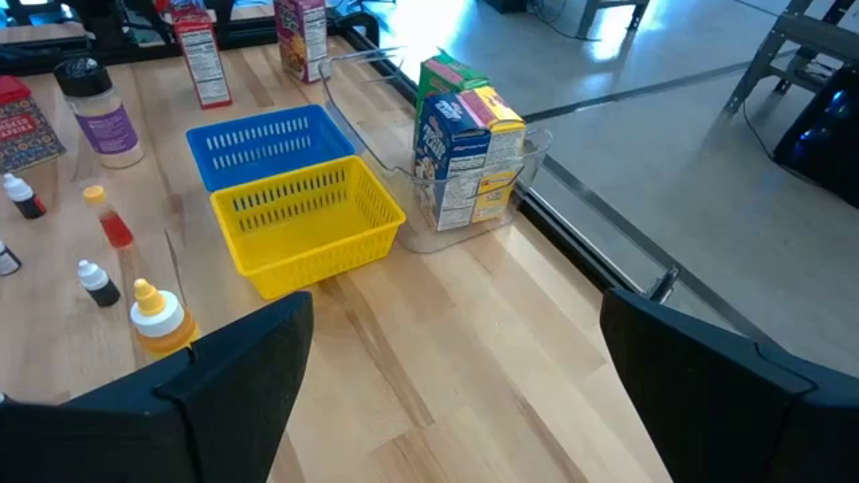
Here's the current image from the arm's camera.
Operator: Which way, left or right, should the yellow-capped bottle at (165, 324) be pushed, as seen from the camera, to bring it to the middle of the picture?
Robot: right
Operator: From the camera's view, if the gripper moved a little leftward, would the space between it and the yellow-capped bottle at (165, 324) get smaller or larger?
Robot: smaller
